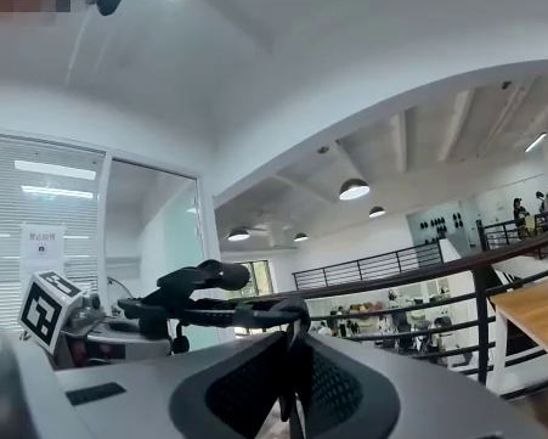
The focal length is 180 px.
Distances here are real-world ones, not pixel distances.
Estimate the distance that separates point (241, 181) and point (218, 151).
approx 0.67 m

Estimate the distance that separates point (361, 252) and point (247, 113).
approx 5.49 m

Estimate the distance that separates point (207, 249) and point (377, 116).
approx 1.91 m

